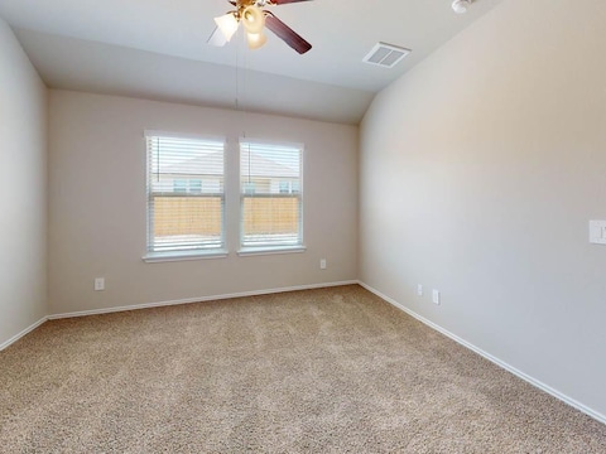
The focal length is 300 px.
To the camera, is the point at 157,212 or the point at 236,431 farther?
the point at 157,212

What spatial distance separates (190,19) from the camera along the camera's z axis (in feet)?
8.81

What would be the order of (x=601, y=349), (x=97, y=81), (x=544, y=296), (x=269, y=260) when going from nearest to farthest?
1. (x=601, y=349)
2. (x=544, y=296)
3. (x=97, y=81)
4. (x=269, y=260)

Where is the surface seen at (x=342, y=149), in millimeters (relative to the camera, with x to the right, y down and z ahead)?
(639, -1193, 4640)

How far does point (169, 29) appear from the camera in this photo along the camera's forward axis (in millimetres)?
2871

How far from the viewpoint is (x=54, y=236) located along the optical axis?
12.3 ft

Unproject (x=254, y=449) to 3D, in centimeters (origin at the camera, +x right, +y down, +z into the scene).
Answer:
(-24, 114, 161)

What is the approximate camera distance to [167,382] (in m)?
2.31

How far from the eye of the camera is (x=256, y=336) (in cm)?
305

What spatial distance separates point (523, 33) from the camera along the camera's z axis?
6.47ft

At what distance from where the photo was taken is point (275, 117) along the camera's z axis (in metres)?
4.36

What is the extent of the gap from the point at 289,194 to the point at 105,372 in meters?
2.89

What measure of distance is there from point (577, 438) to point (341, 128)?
421 centimetres

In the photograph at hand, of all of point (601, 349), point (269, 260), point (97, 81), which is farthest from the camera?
point (269, 260)

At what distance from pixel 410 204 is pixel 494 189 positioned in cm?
113

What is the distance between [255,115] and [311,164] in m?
1.00

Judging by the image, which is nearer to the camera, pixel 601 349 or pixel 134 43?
pixel 601 349

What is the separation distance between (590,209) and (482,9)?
5.73 ft

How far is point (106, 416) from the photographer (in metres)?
1.97

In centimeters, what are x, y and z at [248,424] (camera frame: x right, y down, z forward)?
(-30, 113, 181)

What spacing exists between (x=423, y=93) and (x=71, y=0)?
3088 mm

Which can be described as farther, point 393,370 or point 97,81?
point 97,81

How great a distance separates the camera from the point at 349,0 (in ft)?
7.52
